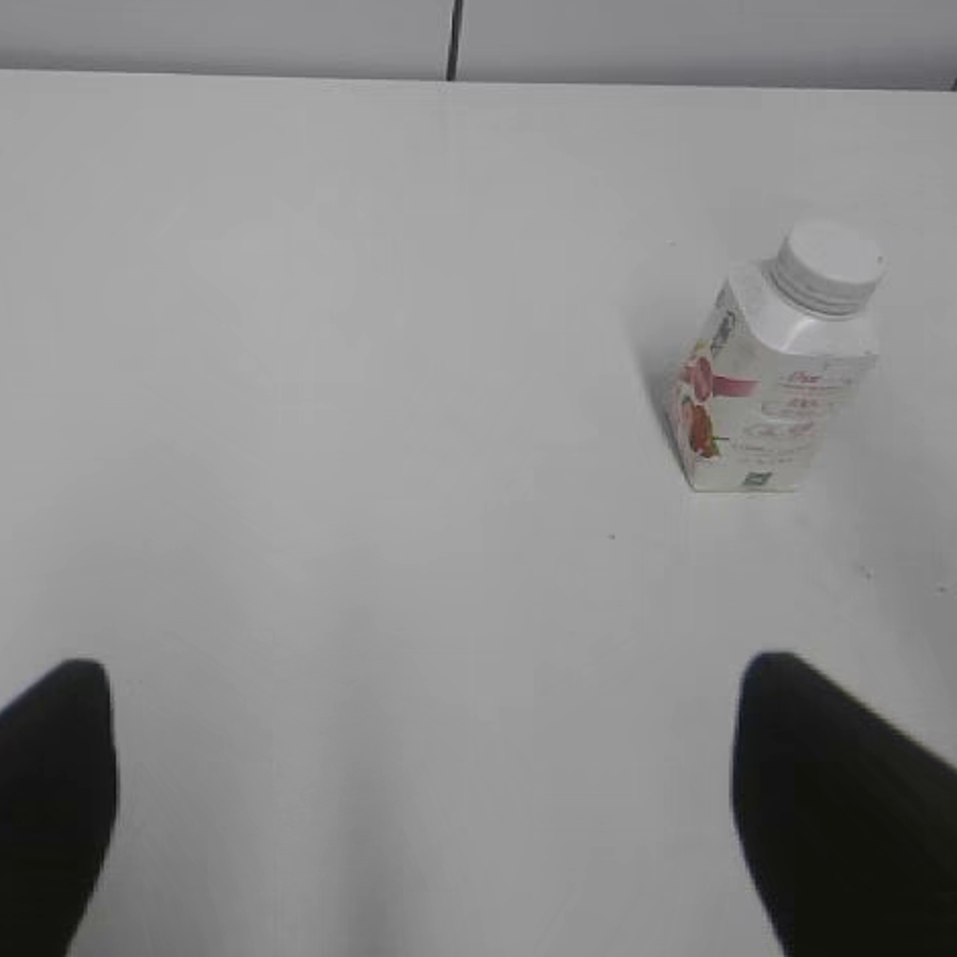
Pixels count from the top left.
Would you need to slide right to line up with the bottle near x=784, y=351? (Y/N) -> Y
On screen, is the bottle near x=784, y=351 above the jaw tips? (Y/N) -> Y
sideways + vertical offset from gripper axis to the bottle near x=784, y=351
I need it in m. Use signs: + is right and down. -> +0.139, +0.030
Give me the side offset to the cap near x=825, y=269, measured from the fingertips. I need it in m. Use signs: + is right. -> +0.149
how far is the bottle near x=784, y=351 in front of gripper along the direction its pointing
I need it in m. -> 0.266
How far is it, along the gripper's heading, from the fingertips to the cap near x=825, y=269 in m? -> 0.265
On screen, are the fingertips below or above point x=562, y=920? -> above
